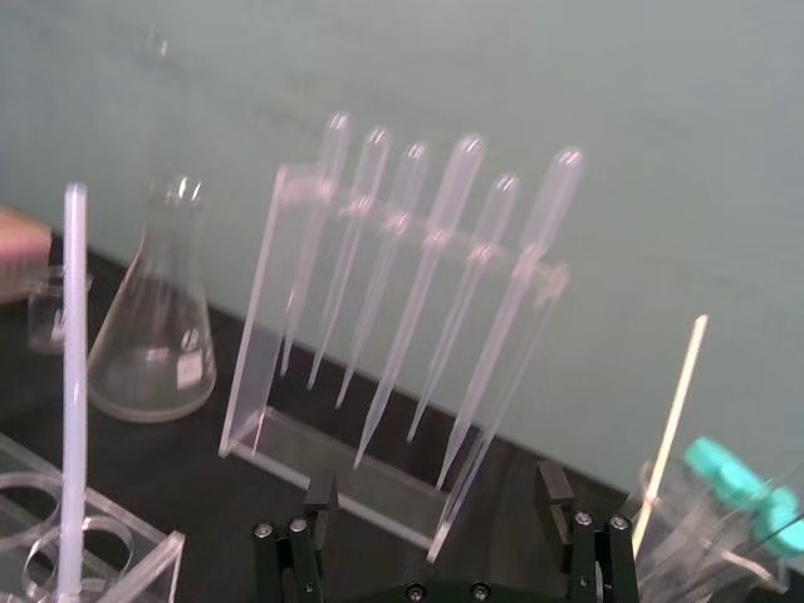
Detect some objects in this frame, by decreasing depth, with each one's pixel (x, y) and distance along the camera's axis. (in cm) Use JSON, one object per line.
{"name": "clear acrylic pipette rack", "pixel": [322, 240], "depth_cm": 72.8}
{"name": "small glass beaker", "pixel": [45, 289], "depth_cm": 34.4}
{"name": "wooden stick", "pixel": [699, 328], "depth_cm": 31.8}
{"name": "glass erlenmeyer flask", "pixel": [151, 359], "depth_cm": 31.4}
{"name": "clear plastic pipette", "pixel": [331, 162], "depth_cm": 26.2}
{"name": "clear plastic cup", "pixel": [695, 545], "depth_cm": 25.9}
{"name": "clear plastic pipette", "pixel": [376, 146], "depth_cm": 24.9}
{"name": "clear plastic pipette", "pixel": [410, 176], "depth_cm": 24.4}
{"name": "clear plastic pipette", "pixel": [494, 216], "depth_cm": 23.9}
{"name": "clear plastic pipette", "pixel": [562, 177], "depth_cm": 22.8}
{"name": "clear plastic pipette", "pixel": [466, 157], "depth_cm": 22.8}
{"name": "translucent plastic rod", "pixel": [564, 172], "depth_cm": 22.7}
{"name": "translucent plastic rod", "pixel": [74, 429], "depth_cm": 14.9}

